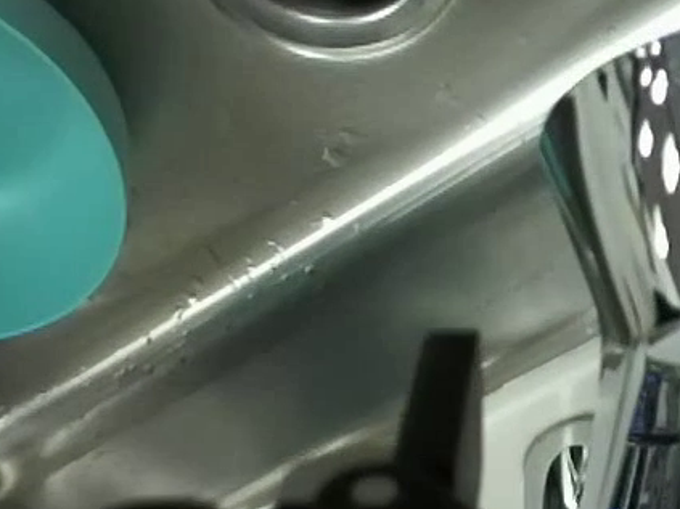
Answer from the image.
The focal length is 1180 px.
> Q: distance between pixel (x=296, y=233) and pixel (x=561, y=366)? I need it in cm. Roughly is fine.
Around 17 centimetres.
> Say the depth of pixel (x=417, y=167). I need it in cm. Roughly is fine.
Around 52 centimetres.
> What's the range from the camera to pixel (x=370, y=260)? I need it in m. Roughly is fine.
Around 0.53 metres.
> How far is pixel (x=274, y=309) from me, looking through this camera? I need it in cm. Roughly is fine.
Around 56 centimetres.
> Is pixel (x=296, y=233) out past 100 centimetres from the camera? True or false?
False.
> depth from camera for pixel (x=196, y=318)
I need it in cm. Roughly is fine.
Around 58 centimetres.
